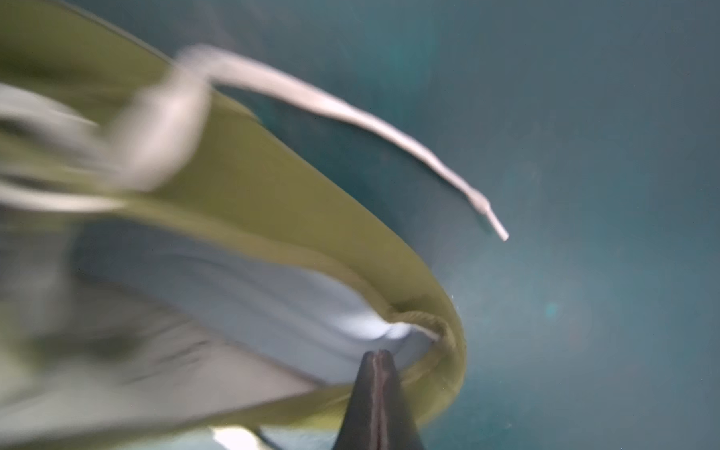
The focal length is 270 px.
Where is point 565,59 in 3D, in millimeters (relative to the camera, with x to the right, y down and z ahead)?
(138, -104, 174)

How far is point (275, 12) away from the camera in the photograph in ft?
0.47

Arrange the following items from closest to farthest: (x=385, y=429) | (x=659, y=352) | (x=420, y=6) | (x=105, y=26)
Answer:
(x=385, y=429) < (x=105, y=26) < (x=420, y=6) < (x=659, y=352)

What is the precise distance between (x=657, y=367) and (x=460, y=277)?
0.631 ft

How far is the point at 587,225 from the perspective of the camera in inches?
7.37

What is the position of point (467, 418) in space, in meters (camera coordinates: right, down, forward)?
(0.073, 0.122, 0.183)

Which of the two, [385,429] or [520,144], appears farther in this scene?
[520,144]

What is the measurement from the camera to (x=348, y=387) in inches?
6.12

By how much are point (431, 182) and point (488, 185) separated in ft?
0.13

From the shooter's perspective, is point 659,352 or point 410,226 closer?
point 410,226

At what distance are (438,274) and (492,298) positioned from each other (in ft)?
0.14

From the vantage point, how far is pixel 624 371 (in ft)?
0.67

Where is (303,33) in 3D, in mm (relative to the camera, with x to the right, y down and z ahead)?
(-31, -98, 146)

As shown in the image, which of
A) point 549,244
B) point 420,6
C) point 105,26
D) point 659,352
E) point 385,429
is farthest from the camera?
point 659,352

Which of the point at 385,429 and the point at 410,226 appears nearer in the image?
the point at 385,429

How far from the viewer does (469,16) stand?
0.528ft

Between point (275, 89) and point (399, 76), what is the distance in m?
0.07

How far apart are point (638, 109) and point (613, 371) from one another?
0.18 metres

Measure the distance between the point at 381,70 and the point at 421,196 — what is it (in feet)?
0.24

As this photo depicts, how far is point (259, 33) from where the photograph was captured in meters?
0.14

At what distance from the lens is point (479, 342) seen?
180 millimetres

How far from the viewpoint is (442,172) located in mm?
163

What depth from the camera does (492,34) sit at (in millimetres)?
164
